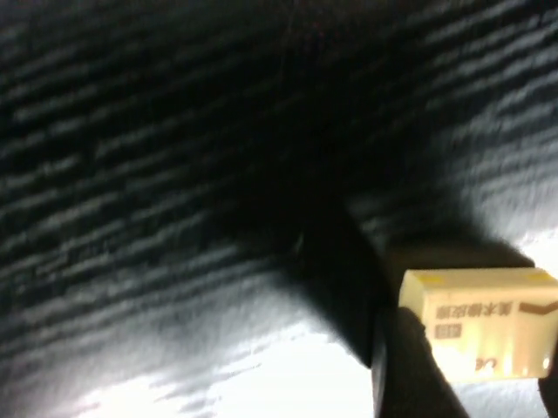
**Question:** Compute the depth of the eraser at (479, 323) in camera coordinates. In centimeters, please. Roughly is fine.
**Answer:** 11 centimeters

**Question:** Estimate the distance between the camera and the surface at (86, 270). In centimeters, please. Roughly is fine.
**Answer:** 12 centimeters

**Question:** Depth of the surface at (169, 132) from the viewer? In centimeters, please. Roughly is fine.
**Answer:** 11 centimeters

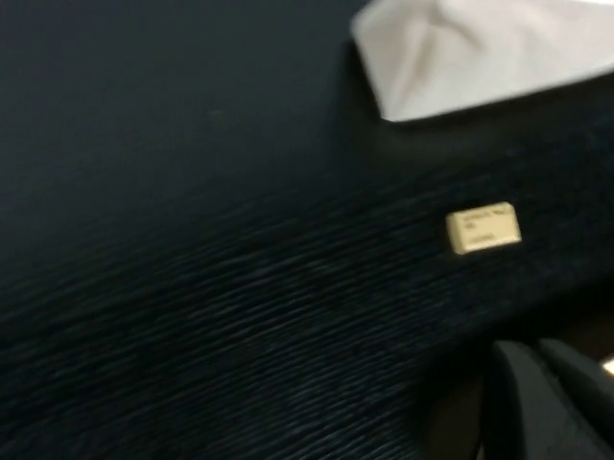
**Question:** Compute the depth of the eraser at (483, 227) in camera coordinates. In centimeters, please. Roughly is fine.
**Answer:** 33 centimeters

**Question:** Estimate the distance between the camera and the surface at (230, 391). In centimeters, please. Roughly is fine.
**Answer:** 30 centimeters

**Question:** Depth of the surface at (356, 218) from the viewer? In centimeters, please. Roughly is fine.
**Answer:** 33 centimeters

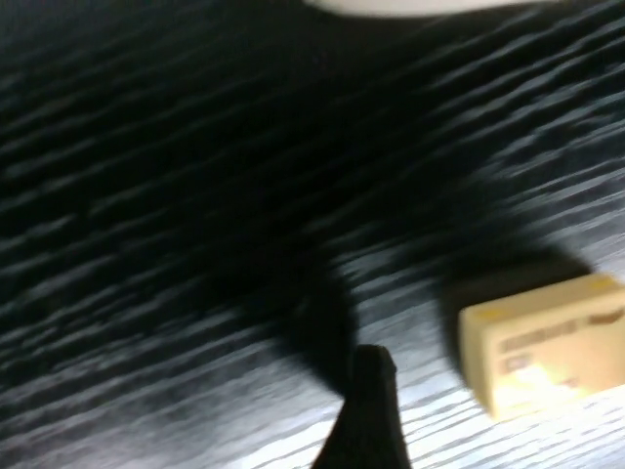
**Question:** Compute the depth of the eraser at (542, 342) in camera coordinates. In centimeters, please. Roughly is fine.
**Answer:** 12 centimeters

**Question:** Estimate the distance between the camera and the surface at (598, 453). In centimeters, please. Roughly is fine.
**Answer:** 14 centimeters

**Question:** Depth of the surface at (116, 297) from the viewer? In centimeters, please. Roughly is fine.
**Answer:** 12 centimeters

